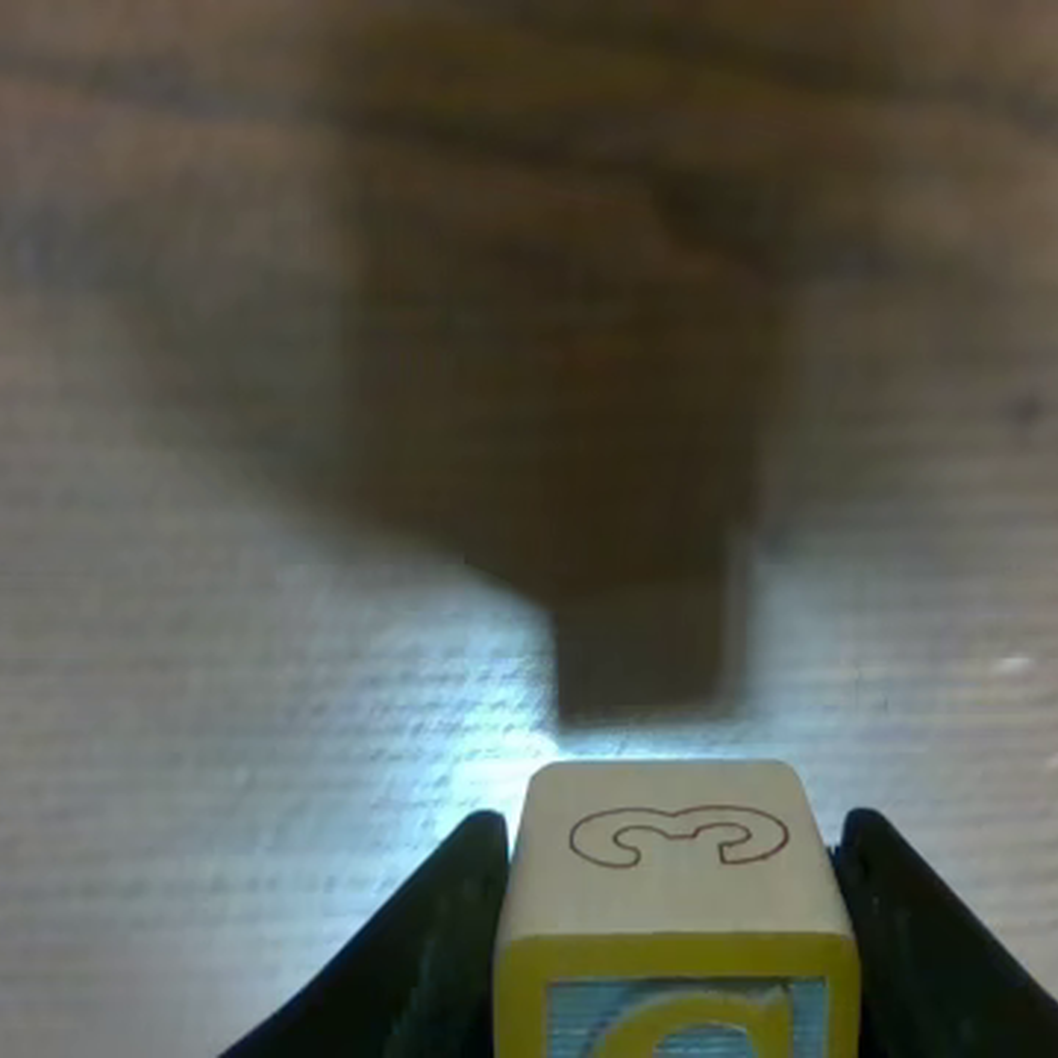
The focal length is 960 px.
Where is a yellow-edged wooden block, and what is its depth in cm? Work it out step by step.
Location: (674, 941)
Edge pixels: (504, 909), (844, 909)
Size in the image = 844 − 504 = 340 px
Physical size ≈ 2.7 cm
Depth = focal length × physical size ÷ size in the image = 960 × 2.7 ÷ 340 = 7.6 cm
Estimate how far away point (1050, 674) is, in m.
0.135
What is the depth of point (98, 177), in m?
0.106
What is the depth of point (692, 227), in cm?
11.4
